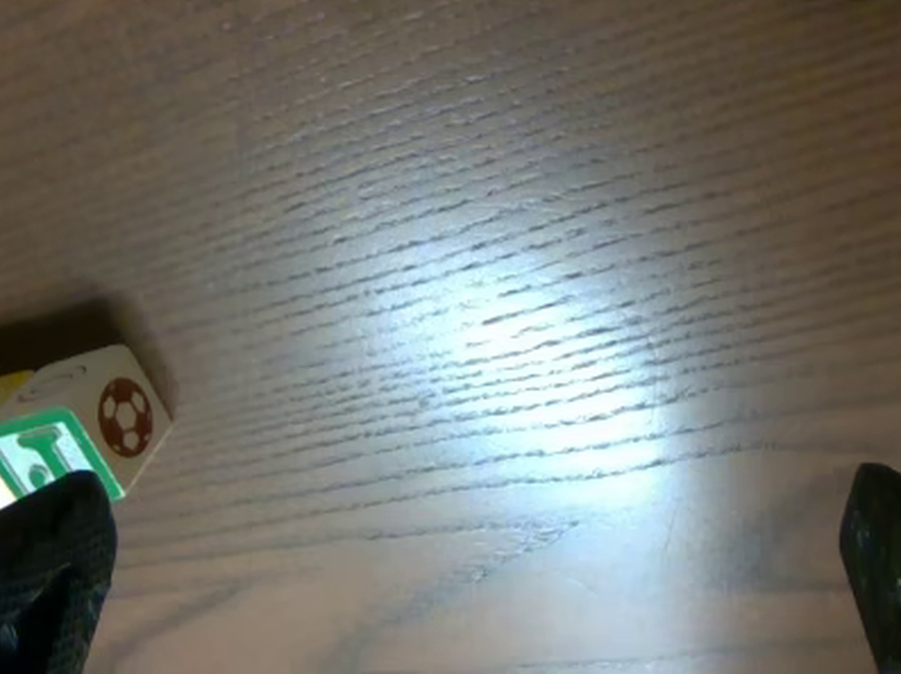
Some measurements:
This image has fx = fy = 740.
(1) In the direction the gripper is pointing, how far off is the green-faced block? (Unit: m)
Solution: Close to 0.070 metres.
(2) Do I correct left or right to get aligned with the green-faced block?
Solution: Left, judging by the image.
